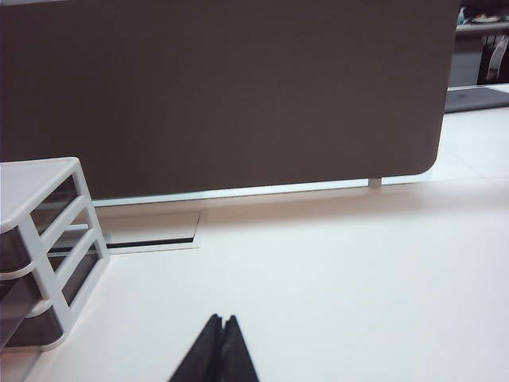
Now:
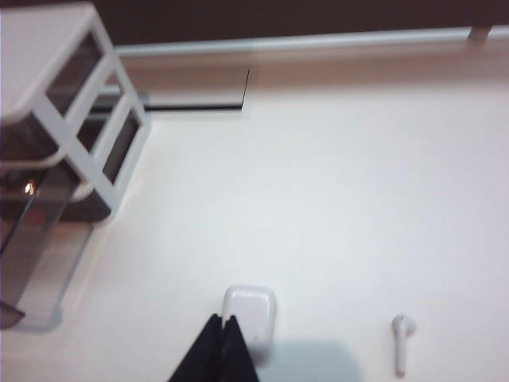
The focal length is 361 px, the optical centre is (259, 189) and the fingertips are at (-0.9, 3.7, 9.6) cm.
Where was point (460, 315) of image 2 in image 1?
out of view
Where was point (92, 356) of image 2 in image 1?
out of view
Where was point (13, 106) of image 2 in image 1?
[3, 220]
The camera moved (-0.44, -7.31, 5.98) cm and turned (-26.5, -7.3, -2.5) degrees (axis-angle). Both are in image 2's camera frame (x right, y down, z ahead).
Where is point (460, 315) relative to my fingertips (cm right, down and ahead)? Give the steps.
In image 1: out of view, so can't triangulate
Depth by eye ≈ 28.7 cm
Right of the camera = (x − centre x) × depth ÷ focal length = (460 − 259) × 28.7 ÷ 361 = 16.0 cm
Down from the camera = (y − centre y) × depth ÷ focal length = (315 − 189) × 28.7 ÷ 361 = 10.0 cm
Offset = (right, down, depth) − fingertips = (16.0, 10.0, 28.7) − (-0.9, 3.7, 9.6) = (16.9, 6.3, 19.1) cm
Between the fingers? no
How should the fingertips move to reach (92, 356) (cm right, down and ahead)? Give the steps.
In image 1: out of view, so can't triangulate
Depth by eye ≈ 30.1 cm
Right of the camera ≈ -13.8 cm
Down from the camera ≈ 13.8 cm
Offset = (right, down, depth) − fingertips = (-13.8, 13.8, 30.1) − (-0.9, 3.7, 9.6) = (-12.9, 10.1, 20.5) cm
Between the fingers? no
